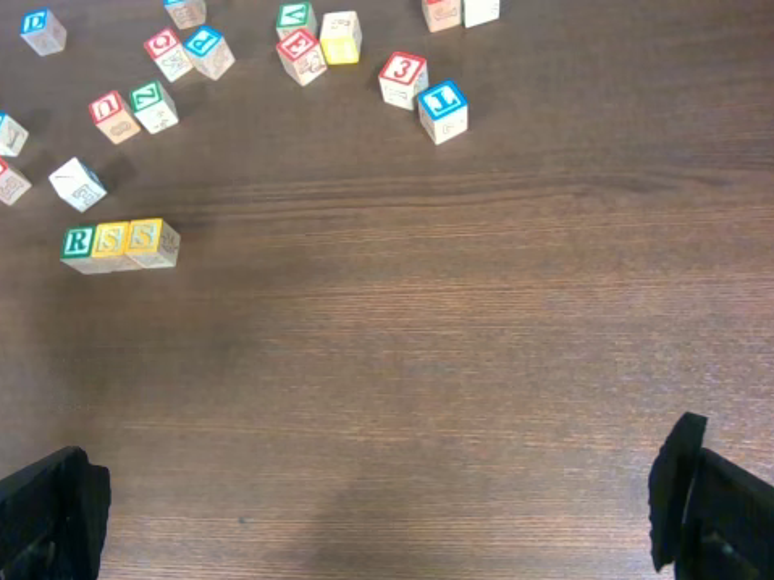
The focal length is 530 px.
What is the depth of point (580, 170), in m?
0.401
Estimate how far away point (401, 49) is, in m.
0.481
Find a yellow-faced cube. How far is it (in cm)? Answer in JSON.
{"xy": [154, 243], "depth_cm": 42.2}
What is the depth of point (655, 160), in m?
0.392
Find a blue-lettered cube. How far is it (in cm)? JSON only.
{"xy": [441, 99], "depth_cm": 41.4}
